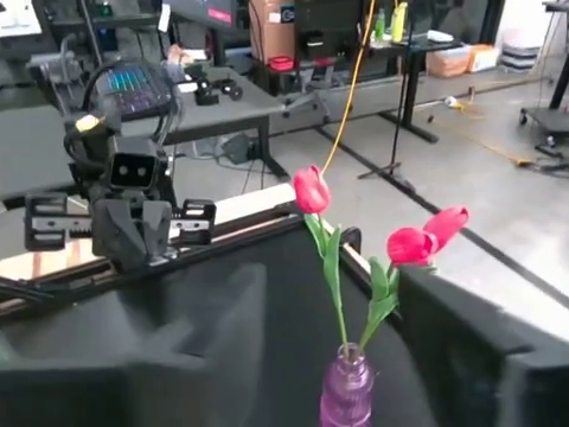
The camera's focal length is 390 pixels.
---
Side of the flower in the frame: right.
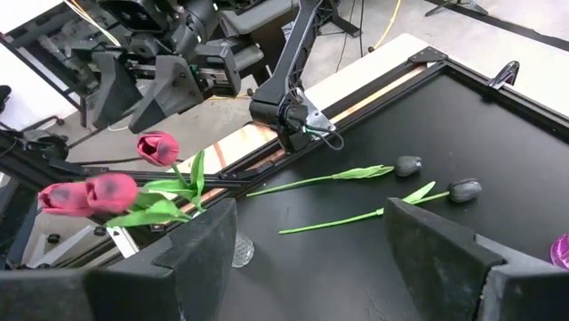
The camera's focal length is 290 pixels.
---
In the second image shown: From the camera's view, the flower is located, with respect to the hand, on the left.
